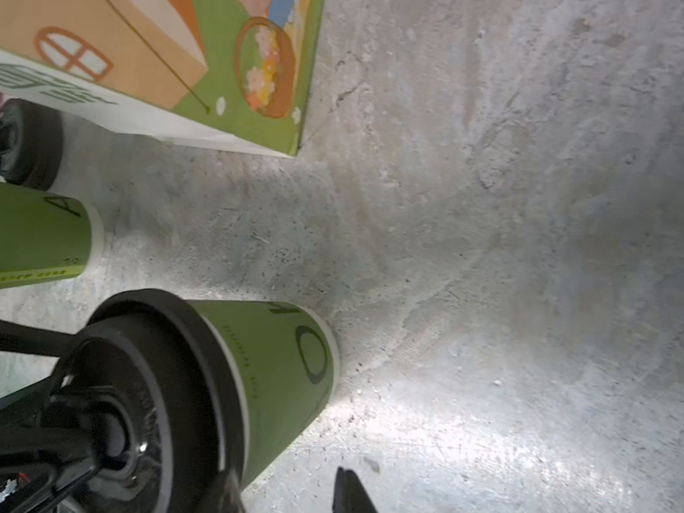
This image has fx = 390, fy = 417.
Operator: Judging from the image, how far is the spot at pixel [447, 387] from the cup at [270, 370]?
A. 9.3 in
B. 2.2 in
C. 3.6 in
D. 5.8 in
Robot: C. 3.6 in
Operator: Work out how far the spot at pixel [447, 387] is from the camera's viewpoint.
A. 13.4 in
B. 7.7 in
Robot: B. 7.7 in
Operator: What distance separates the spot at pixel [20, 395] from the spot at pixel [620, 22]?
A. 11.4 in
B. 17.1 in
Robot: A. 11.4 in
